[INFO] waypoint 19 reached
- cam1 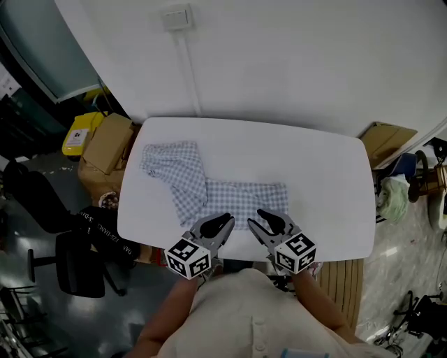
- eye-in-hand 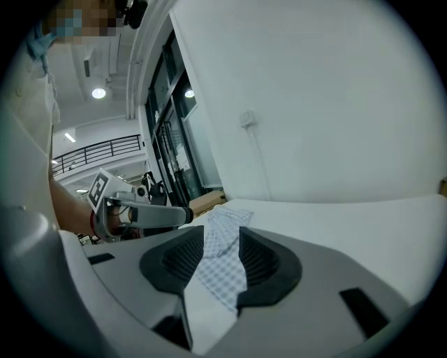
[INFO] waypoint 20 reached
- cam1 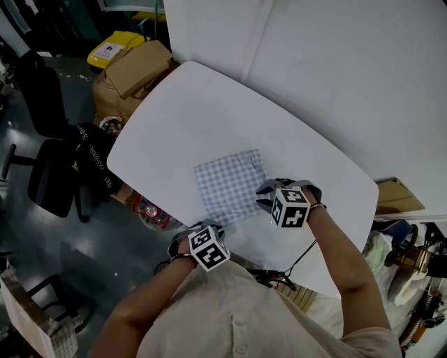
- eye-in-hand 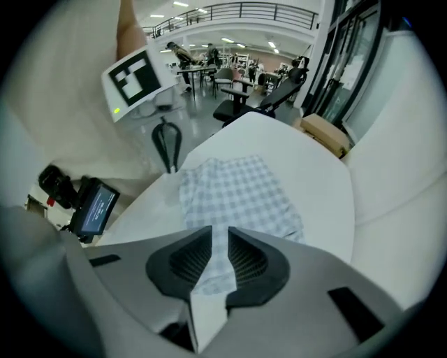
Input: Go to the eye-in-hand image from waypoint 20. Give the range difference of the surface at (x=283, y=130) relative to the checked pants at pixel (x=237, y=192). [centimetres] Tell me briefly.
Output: About 17.6 cm further away.
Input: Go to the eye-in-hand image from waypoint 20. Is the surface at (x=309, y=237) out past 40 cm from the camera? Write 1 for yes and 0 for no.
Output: 0
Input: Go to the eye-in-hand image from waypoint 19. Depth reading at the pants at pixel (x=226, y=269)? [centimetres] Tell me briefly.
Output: Depth: 22.7 cm.
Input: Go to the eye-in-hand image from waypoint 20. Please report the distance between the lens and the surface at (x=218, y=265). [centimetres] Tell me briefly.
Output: Estimated at 14.6 cm.
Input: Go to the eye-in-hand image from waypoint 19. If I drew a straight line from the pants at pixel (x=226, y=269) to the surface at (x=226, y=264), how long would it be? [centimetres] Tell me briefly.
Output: Roughly 1.7 cm in a straight line.
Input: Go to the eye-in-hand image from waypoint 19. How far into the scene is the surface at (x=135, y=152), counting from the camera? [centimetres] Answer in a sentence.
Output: Its depth is about 369.9 cm.
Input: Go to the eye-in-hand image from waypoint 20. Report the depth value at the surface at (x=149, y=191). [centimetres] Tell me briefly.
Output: 22.5 cm from the camera.
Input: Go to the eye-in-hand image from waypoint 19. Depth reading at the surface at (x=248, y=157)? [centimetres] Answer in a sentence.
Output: It's roughly 66.0 cm from the lens.
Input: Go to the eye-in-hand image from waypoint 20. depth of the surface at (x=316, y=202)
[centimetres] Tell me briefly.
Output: About 23.6 cm.
